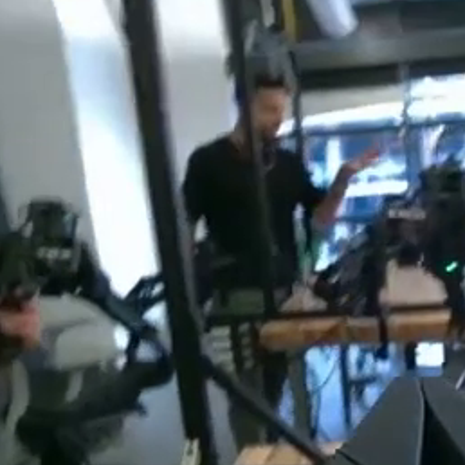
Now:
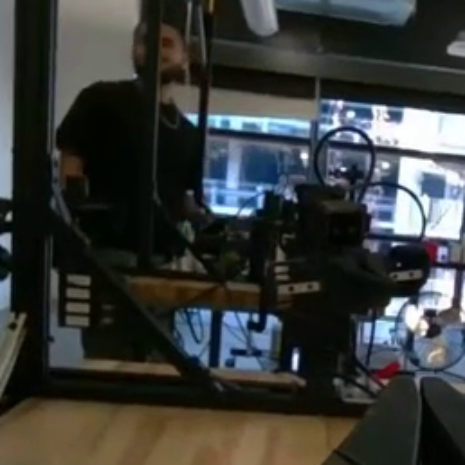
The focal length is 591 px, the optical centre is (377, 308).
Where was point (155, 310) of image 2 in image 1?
[287, 353]
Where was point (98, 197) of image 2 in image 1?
[223, 252]
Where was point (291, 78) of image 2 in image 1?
[376, 68]
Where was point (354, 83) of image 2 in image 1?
[439, 60]
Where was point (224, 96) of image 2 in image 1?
[315, 97]
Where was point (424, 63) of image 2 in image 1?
out of view
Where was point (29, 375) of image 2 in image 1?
out of view
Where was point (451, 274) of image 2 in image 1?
out of view
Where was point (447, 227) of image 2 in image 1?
out of view
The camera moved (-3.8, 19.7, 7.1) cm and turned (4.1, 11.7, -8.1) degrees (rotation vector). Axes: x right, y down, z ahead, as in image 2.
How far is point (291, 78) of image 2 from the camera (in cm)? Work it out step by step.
In image 1: (376, 68)
Lens distortion: small
Corrected for the turn = (376, 68) rotated by (-4.1, -11.7, 8.1) degrees = (287, 106)
Shift in y = 106 - 78 = 28 px
Pixels from centre = 106 - 308 = -202 px
Depth = (focal length * move down - pixels from centre * move ahead) / shift = (591 * 19.7 - (-202) * 7.1) / 28 = (11642.7 - (-1434.2)) / 28 = 13076.9 / 28 = 467.0 cm
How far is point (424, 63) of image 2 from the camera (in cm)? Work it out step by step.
In image 1: out of view, so can't triangulate
Estimated depth: about 472.8 cm
